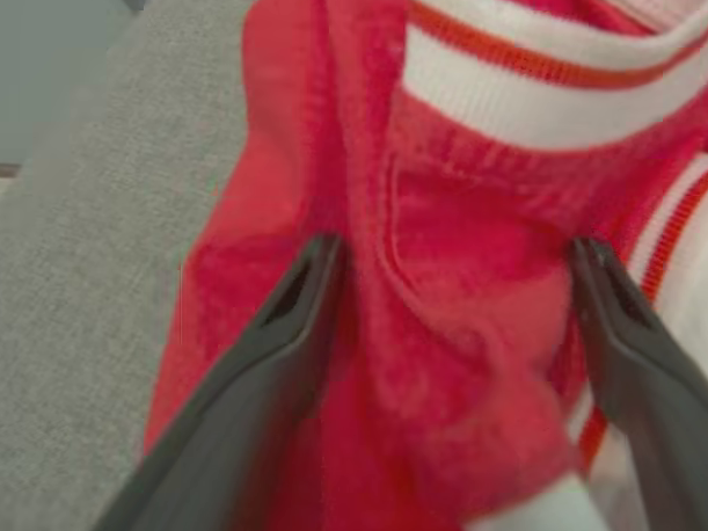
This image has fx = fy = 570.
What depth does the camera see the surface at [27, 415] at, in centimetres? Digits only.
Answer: 16.4
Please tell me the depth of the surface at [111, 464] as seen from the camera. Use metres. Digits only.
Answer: 0.147
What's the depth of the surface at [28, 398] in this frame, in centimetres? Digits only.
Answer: 16.6
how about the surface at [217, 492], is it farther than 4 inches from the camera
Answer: no
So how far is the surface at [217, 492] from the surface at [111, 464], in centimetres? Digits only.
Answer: 9.3
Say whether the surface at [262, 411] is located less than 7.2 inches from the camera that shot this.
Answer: yes
